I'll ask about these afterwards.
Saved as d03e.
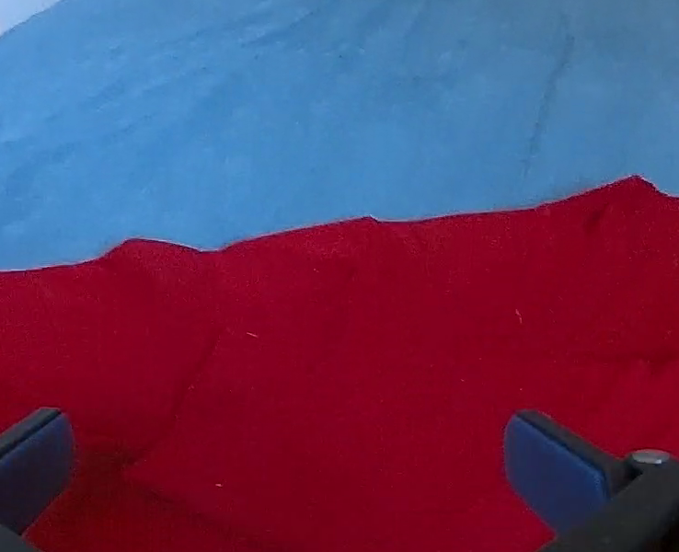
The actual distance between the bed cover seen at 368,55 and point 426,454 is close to 354 mm.
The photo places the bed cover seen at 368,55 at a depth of 485 mm.
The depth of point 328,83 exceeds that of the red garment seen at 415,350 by 200 mm.
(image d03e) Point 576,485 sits 102 mm from the camera.
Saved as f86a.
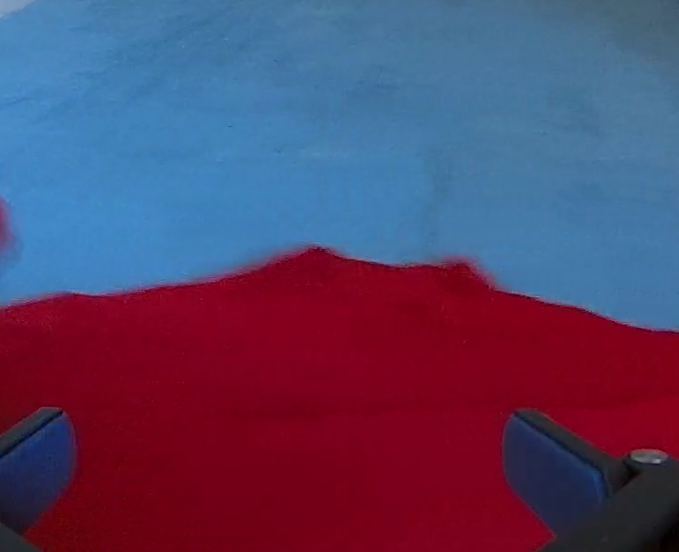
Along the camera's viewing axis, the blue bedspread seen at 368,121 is 533 mm out.
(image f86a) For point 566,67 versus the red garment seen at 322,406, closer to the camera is the red garment seen at 322,406.
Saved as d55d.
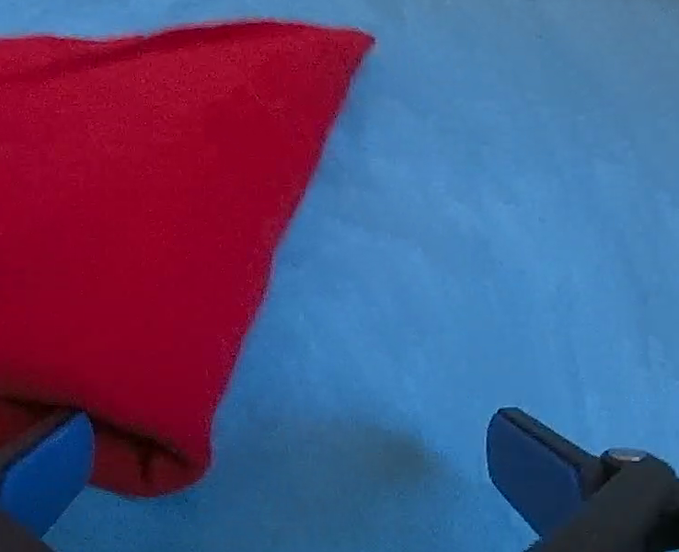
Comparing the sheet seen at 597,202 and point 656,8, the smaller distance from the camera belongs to the sheet seen at 597,202.
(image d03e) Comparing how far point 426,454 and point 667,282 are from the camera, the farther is point 667,282.
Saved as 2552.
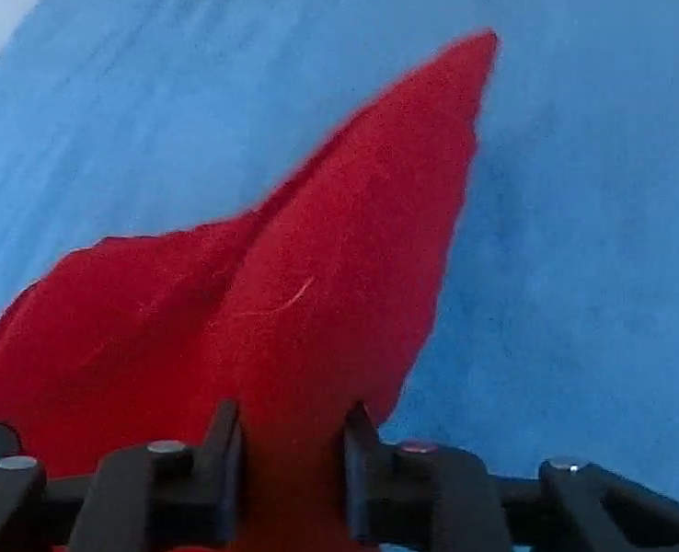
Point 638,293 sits 203 mm from the camera.
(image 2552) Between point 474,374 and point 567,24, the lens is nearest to point 474,374.
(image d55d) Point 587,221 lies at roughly 237 mm from the camera.
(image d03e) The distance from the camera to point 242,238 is 309 mm.
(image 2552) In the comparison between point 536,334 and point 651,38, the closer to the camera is point 536,334.
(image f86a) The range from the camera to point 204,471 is 248 mm.
